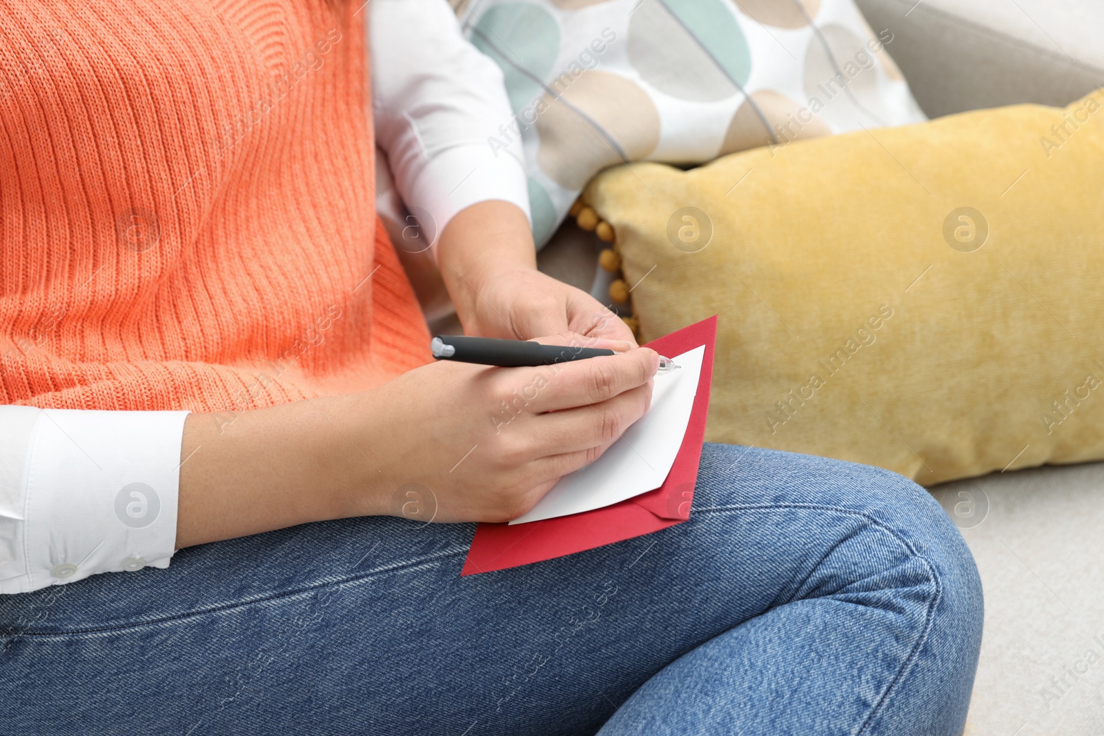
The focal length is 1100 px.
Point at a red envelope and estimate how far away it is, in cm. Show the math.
Location: (617, 514)
Edges: (461, 574), (715, 340)
Size in the image = √((715 - 461)² + (574 - 340)²) = 345 px
Real size ≈ 19.2 cm
Distance from the camera = focal length · real size / size in the image = 1100 · 19.2 / 345 = 61.2 cm
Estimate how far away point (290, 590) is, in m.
0.641
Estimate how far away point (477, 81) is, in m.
0.894
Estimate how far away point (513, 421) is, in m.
0.617
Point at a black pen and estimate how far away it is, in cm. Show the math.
Location: (518, 352)
Edges: (430, 347), (677, 365)
Size in the image = √((677 - 430)² + (365 - 347)²) = 248 px
Real size ≈ 13.4 cm
Distance from the camera = focal length · real size / size in the image = 1100 · 13.4 / 248 = 59.4 cm
